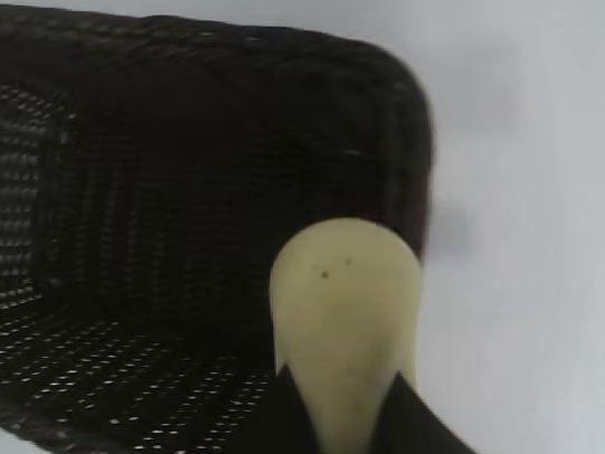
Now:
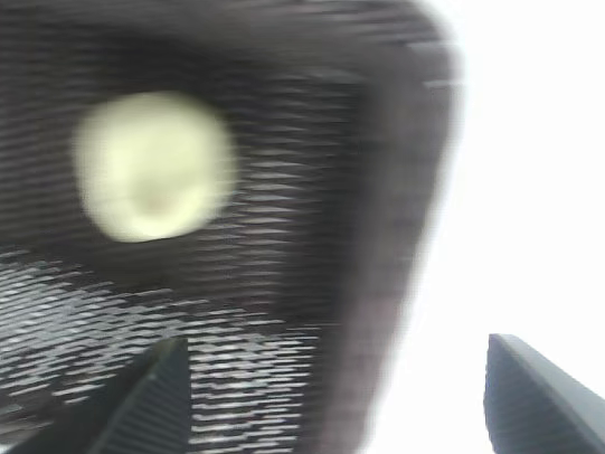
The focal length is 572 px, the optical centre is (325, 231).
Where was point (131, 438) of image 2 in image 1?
on the gripper
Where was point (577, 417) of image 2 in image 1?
on the gripper
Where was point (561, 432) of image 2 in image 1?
on the gripper
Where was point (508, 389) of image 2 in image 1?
on the gripper
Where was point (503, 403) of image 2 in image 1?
on the gripper
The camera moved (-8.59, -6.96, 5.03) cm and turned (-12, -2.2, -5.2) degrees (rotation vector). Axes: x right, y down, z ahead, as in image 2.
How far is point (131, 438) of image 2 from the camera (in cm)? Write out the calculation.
Match in image 1: it moves with the camera, so can't triangulate
Depth by eye ≈ 9.1 cm
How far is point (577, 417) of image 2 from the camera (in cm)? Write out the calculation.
Match in image 1: it moves with the camera, so can't triangulate
Depth by eye ≈ 8.4 cm
